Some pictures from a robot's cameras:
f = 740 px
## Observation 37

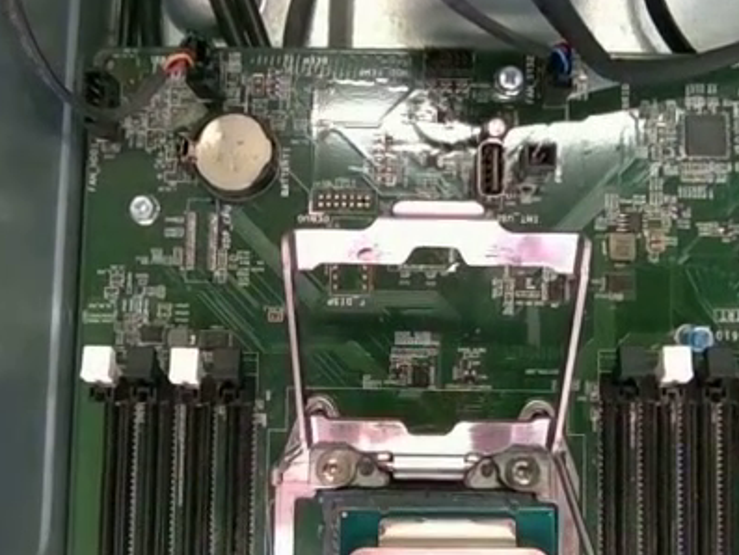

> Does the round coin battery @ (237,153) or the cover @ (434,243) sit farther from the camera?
the round coin battery
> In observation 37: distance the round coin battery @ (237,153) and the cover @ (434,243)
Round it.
~7 cm
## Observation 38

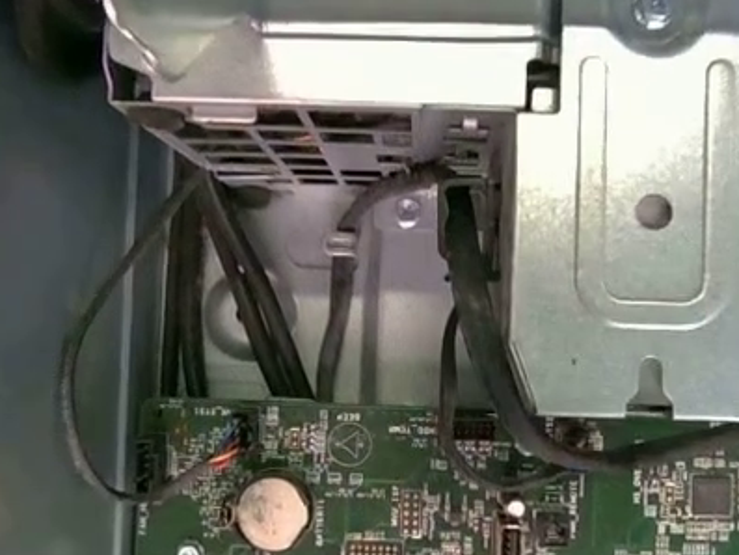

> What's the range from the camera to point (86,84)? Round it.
~18 cm
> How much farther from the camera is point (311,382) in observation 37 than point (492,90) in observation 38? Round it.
5 cm
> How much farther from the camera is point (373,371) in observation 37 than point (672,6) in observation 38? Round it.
6 cm
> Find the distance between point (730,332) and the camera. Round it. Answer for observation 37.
~18 cm
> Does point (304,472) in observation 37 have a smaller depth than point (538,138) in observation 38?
no
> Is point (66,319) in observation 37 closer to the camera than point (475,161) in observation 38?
no
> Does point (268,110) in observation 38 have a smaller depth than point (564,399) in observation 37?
yes
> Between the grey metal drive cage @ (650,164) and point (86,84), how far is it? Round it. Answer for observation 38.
~13 cm
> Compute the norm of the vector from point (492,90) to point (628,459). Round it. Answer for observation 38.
~11 cm
